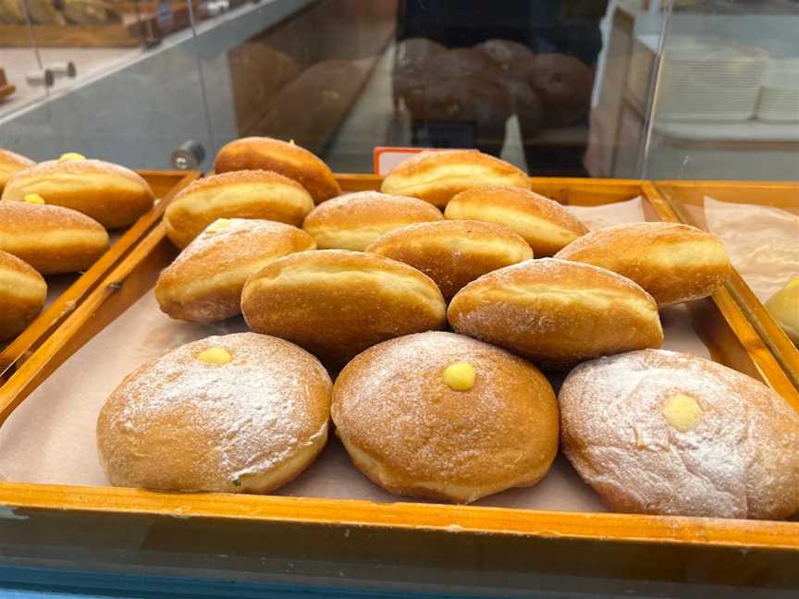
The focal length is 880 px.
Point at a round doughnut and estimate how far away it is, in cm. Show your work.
Pixel: (217, 418)
Endpoints: (97, 442), (330, 392)
Size in the image = sqrt((330 - 97)**2 + (442 - 392)**2) = 238 px
True size ~ 9.3 cm
Distance = focal length * true size / size in the image = 880 * 9.3 / 238 = 34.4 cm
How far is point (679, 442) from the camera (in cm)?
32.6
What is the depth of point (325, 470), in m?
0.357
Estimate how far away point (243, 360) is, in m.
0.367
